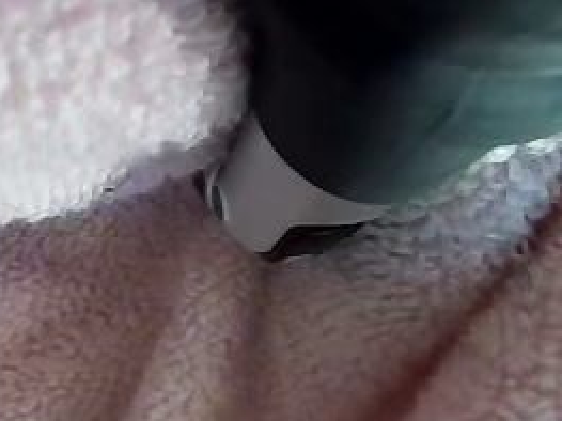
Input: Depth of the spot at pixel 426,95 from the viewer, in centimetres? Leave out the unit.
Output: 6.8
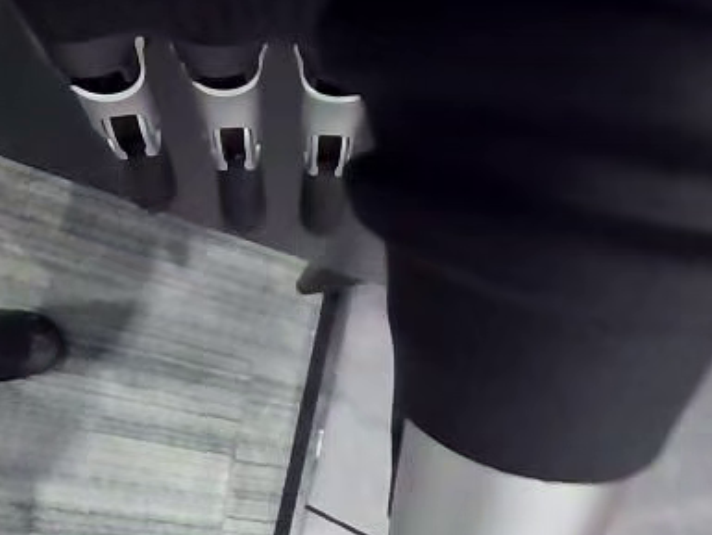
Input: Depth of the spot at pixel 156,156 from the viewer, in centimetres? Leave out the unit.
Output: 16.0
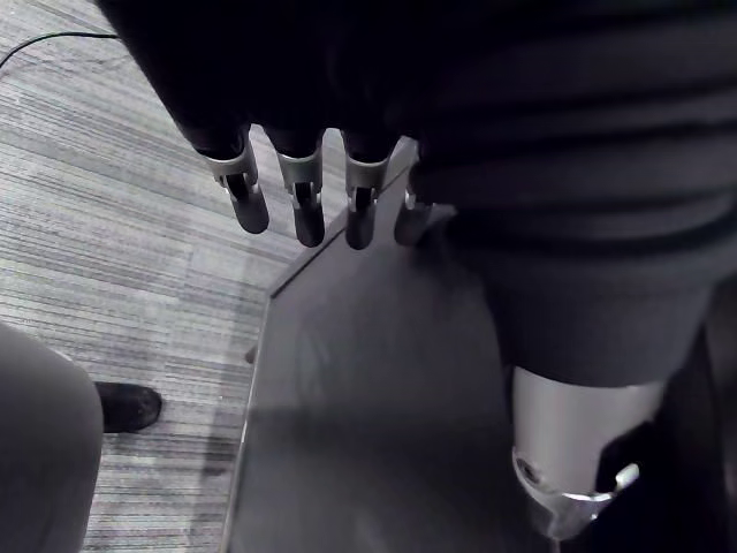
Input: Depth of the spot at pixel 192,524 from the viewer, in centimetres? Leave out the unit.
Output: 52.4
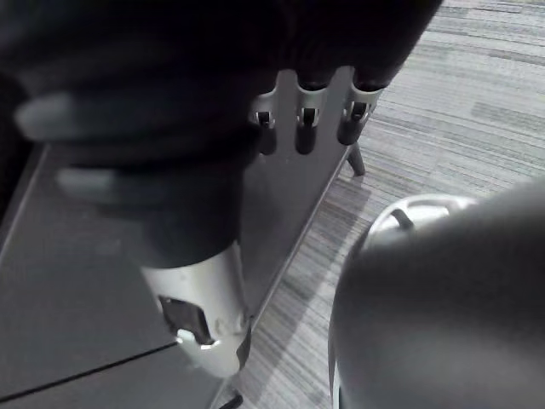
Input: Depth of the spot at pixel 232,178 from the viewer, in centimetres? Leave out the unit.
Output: 6.4
